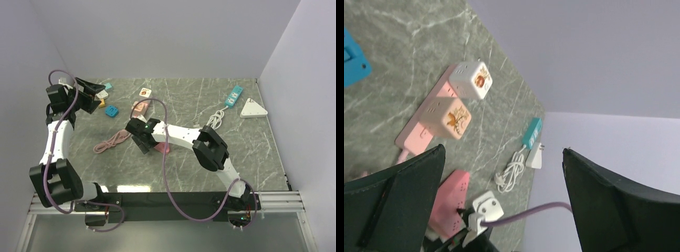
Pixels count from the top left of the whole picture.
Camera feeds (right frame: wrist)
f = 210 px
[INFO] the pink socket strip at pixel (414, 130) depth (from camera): 33.8 centimetres
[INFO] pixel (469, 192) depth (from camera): 53.4 centimetres
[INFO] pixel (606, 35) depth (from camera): 47.6 centimetres
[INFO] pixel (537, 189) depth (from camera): 98.7 centimetres
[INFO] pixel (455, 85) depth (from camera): 39.4 centimetres
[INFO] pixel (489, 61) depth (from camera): 56.6 centimetres
